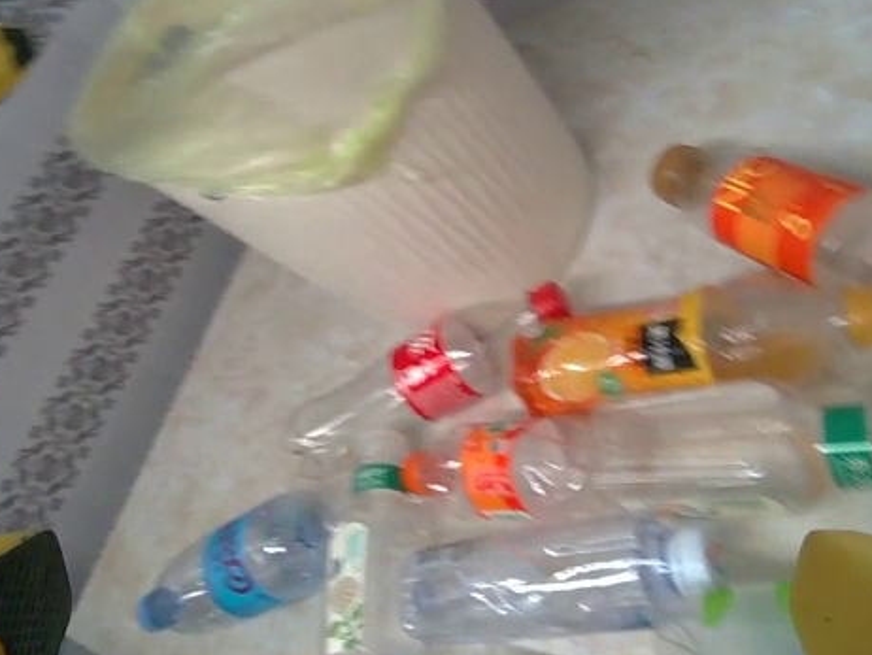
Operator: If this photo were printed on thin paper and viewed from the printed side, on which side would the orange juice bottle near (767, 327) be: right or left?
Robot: right
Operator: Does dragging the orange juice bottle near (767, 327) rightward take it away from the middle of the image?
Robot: yes
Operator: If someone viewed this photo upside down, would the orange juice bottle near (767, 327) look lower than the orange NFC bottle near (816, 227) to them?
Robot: no
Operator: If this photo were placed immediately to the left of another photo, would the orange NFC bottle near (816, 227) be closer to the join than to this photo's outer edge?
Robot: yes
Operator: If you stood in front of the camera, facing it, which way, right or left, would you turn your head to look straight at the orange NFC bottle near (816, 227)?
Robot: left
